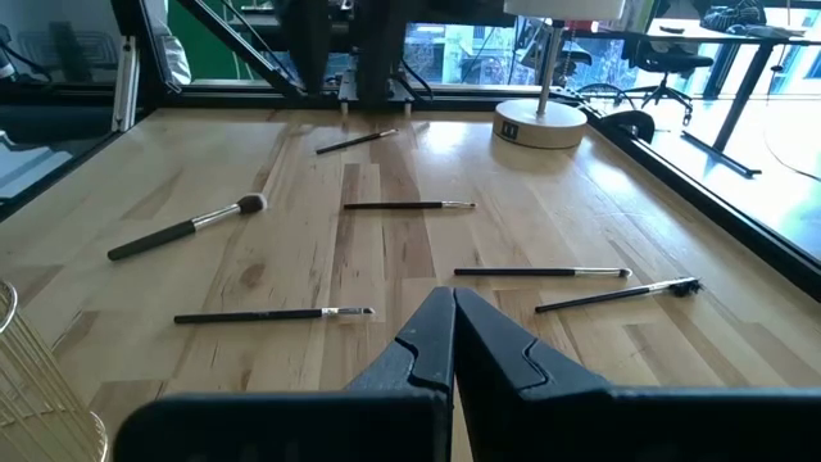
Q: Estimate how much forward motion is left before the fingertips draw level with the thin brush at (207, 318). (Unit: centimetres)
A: 16.2 cm
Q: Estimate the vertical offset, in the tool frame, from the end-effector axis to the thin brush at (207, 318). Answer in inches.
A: 4.3 in down
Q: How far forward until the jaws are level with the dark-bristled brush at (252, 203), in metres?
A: 0.307 m
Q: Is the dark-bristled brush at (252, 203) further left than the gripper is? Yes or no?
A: Yes
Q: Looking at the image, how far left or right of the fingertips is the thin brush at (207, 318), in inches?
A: 6.4 in left
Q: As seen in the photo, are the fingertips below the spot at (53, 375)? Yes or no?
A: No
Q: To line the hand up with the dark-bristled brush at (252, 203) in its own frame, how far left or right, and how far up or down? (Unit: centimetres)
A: 17.8 cm left, 6.4 cm down
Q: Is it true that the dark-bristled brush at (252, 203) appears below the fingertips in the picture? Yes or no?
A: No
